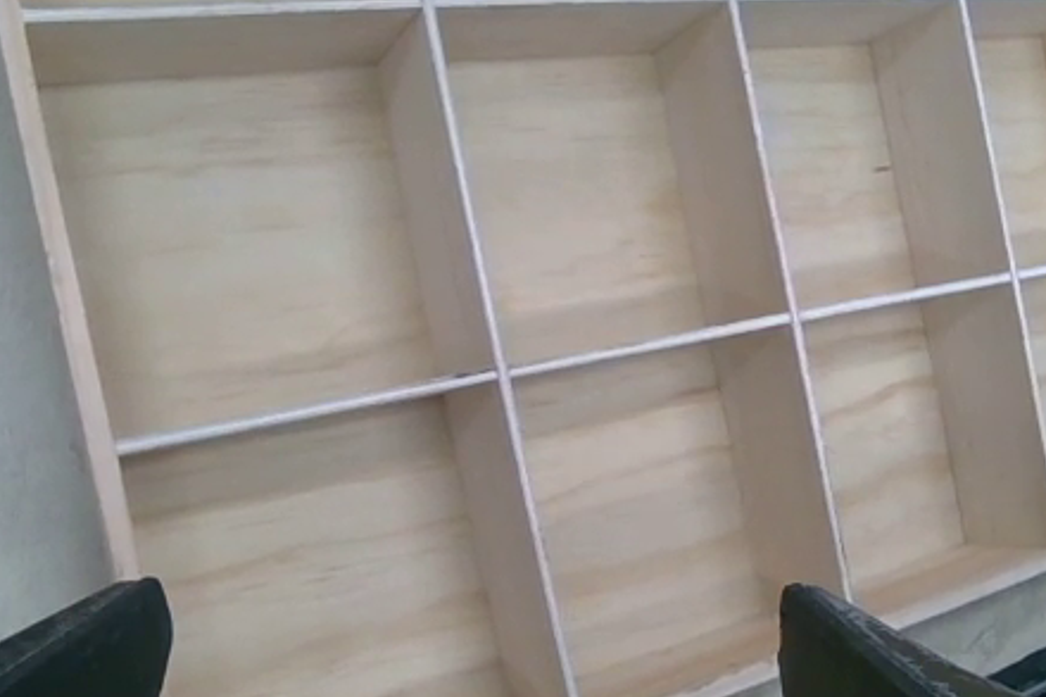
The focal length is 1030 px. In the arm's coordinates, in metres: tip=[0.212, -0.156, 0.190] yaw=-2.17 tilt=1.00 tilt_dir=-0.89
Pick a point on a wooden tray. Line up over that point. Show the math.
Wooden tray: at (607, 177)
Spot straight below the gripper: (245, 561)
Error right in the picture ≈ 0.123 m
Error up in the picture ≈ 0.139 m
Picture right, in the arm's axes = (cos(yaw), sin(yaw)) = (cos(-2.17), sin(-2.17)) = (-0.564, -0.826)
Picture up, in the arm's axes = (-sin(yaw), cos(yaw)) = (0.826, -0.564)
Move = error right × picture right + error up × picture up = 0.123 × (-0.564, -0.826) + 0.139 × (0.826, -0.564) = (0.045, -0.180) m
Target = tip + move = (0.212, -0.156) + (0.045, -0.180) = (0.257, -0.336) m
Length of the move = √(0.045² + (-0.180)²) = 0.186 m
Lined up already (within 0.02 m)? 0.186 ≥ 0.02, so no
